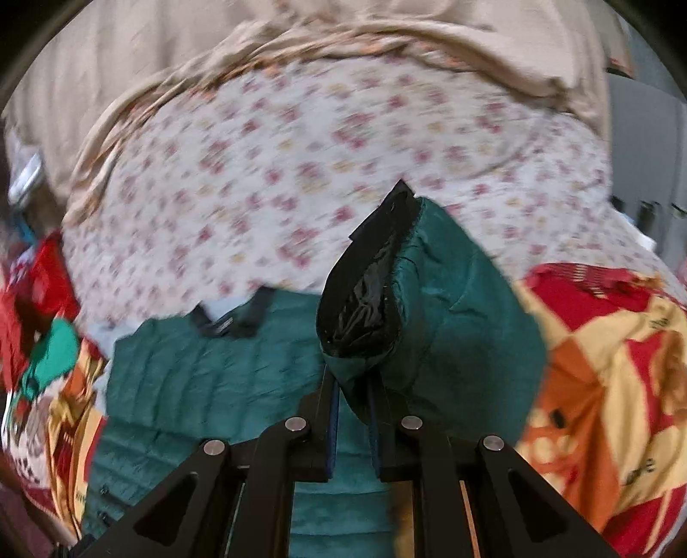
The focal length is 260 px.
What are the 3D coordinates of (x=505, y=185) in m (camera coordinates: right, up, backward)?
(0.294, 0.219, -0.387)

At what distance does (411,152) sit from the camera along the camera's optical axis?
1.249 feet

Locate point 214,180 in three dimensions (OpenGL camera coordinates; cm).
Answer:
(-23.8, 22.5, -39.7)

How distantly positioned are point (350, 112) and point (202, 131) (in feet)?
0.904

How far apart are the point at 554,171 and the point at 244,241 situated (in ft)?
1.988

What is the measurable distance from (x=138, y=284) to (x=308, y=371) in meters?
0.475

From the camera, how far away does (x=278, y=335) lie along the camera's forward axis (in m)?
0.358

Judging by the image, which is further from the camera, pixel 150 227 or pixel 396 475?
pixel 150 227

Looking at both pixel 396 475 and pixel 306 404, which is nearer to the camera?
pixel 396 475

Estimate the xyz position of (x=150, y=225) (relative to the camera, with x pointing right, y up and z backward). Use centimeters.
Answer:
(-42.0, 17.0, -43.6)

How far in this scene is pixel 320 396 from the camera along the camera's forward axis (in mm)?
88

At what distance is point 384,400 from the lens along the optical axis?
3.37 inches

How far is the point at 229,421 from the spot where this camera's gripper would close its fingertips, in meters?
0.222

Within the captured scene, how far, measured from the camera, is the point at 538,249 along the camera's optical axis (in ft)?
1.259

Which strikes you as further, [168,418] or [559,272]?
[559,272]

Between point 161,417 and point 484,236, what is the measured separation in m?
0.569

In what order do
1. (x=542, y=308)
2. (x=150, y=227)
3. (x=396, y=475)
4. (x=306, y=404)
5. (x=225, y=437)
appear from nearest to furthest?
(x=396, y=475), (x=306, y=404), (x=225, y=437), (x=542, y=308), (x=150, y=227)

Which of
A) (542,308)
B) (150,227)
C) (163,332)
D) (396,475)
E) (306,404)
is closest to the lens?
(396,475)

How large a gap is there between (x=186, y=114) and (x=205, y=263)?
317 millimetres

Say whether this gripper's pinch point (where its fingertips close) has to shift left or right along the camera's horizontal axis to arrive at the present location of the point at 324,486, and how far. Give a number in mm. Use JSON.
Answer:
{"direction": "left", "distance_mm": 22}

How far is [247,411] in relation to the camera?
0.913 feet

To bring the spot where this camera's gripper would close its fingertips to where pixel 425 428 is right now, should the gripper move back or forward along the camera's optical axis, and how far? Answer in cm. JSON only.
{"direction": "back", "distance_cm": 5.9}

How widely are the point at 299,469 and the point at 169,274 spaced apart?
0.531m

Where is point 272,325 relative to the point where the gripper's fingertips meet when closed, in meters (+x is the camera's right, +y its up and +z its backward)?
(-0.105, 0.007, -0.239)

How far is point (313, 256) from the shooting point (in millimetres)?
423

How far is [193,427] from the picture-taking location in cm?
26.4

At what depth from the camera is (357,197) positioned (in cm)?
40.9
